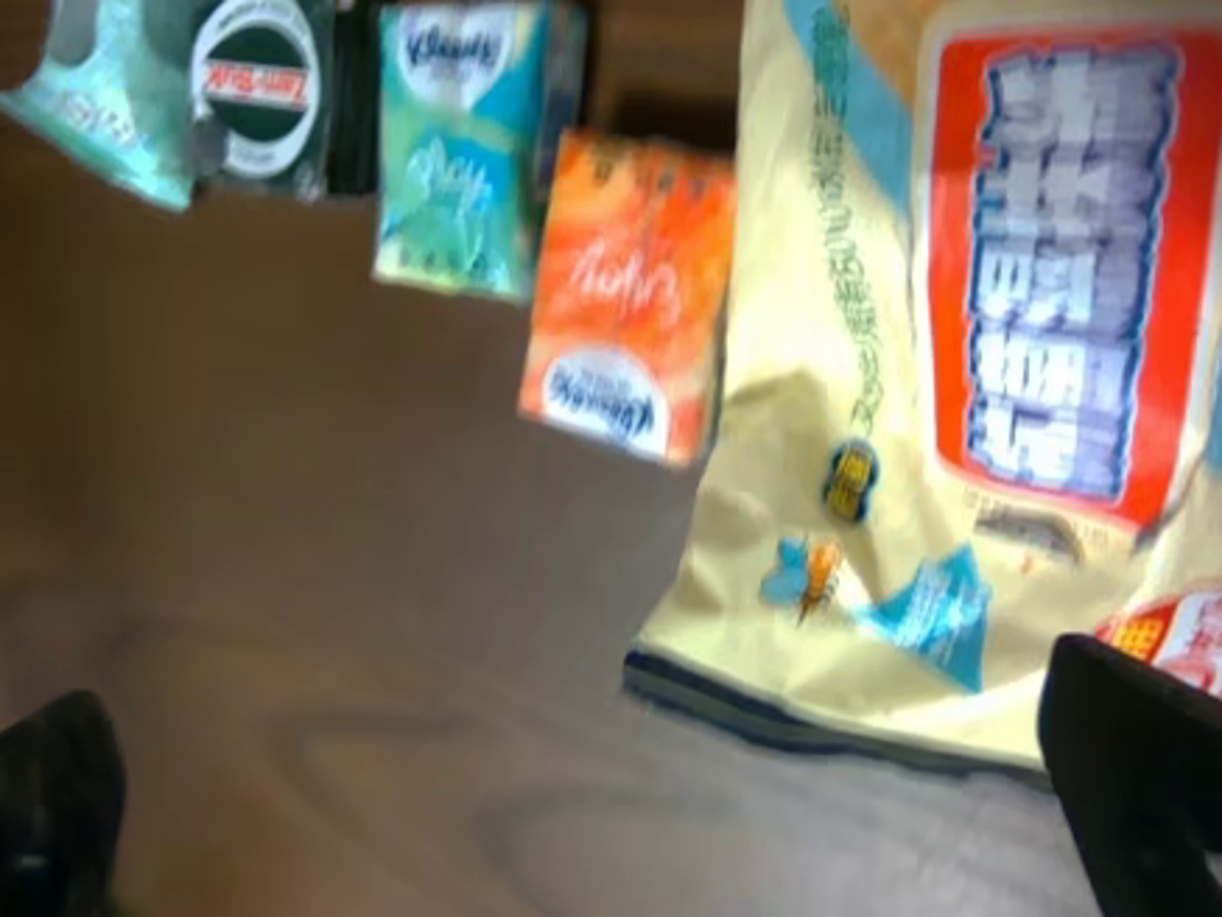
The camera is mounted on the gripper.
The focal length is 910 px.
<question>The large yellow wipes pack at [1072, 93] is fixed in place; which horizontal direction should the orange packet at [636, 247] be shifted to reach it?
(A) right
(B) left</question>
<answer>A</answer>
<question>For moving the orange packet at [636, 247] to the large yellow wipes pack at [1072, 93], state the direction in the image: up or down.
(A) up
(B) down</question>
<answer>A</answer>
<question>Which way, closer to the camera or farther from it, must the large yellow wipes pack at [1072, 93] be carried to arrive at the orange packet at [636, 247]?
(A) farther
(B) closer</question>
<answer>A</answer>
